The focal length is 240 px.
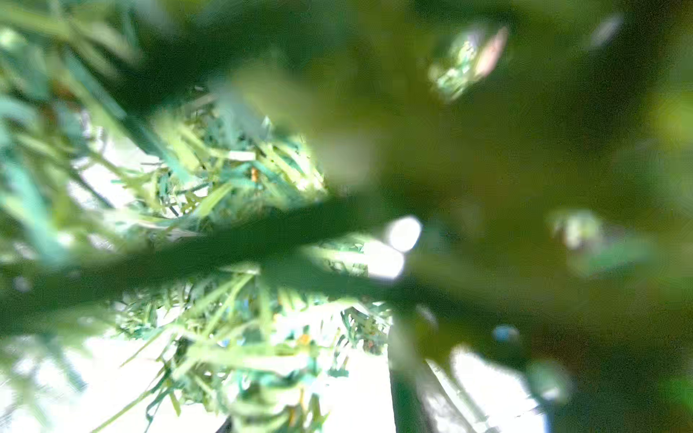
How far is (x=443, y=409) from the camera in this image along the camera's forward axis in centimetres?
9.0

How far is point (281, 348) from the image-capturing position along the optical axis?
0.532ft

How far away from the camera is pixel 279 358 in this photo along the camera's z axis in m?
0.160
